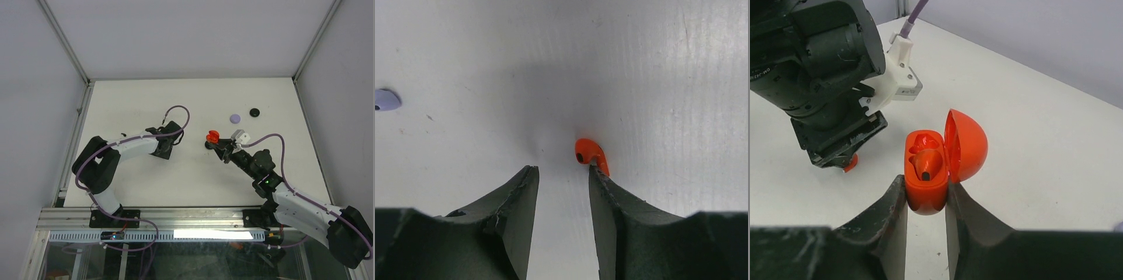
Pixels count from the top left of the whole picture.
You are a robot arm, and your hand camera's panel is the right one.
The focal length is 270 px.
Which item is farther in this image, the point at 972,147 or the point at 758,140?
the point at 758,140

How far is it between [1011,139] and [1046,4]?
1.062 ft

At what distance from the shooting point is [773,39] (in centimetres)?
20.0

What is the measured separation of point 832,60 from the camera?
0.686ft

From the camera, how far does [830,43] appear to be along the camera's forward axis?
204mm

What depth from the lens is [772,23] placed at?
0.190 m

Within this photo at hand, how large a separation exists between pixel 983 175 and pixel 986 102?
183 mm

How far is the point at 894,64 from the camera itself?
30.2cm

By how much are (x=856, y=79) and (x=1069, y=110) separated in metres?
0.441

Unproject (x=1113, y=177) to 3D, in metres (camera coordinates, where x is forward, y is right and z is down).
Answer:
(0.402, 0.267, 0.057)

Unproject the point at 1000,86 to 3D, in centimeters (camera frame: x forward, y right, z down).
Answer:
(56.8, 13.5, -11.1)

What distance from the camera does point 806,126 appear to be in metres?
0.302

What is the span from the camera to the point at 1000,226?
0.081m

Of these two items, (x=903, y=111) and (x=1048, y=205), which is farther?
(x=903, y=111)

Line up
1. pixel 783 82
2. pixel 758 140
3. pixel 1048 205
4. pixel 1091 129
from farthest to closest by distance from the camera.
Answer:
pixel 1091 129 > pixel 758 140 > pixel 1048 205 > pixel 783 82

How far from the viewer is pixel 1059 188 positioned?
381mm
